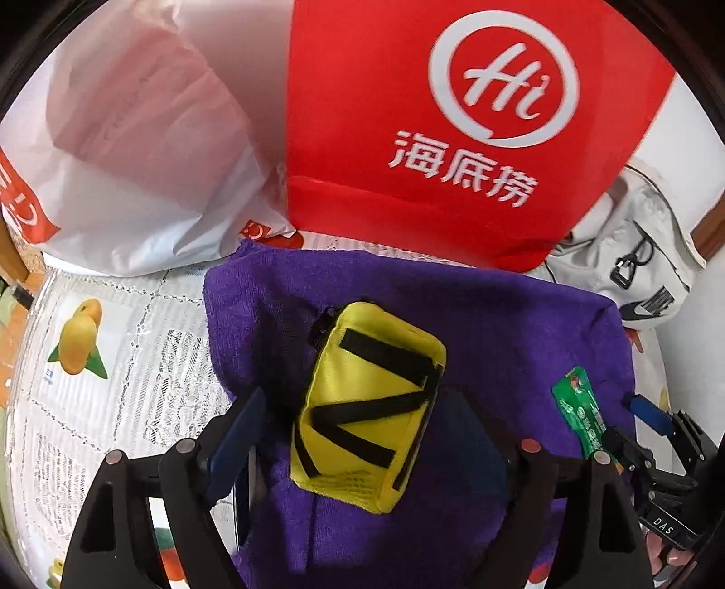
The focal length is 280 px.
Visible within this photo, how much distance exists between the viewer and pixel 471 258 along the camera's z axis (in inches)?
8.29

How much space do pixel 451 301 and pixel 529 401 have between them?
102mm

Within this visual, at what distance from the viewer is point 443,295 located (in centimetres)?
18.1

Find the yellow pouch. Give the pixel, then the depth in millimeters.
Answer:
(369,407), 137 millimeters

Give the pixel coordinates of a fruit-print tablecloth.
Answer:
[113,362]

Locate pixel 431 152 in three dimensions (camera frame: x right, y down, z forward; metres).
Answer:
(0.043, -0.095, 0.139)

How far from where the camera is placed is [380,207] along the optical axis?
18.3 centimetres

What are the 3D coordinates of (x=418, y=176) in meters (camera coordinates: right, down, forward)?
(0.037, -0.086, 0.155)

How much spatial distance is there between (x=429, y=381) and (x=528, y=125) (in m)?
0.159

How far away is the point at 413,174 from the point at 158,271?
0.196 meters

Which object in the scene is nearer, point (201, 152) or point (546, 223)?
point (201, 152)

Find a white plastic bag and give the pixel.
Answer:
[135, 135]

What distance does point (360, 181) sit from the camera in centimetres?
16.7

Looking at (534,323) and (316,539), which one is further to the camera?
(534,323)

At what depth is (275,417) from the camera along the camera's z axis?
13.0 cm

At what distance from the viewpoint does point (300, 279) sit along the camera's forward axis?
15.5 centimetres

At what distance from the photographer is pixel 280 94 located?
129 mm

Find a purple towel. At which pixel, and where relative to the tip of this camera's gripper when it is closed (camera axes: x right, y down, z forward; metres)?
[520,326], offset (0.136, -0.025, 0.073)

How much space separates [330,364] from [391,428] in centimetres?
4.6

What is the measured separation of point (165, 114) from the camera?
0.274 feet

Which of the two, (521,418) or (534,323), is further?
(534,323)

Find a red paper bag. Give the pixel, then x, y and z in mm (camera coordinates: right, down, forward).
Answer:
(453, 113), at (51, -107, 113)
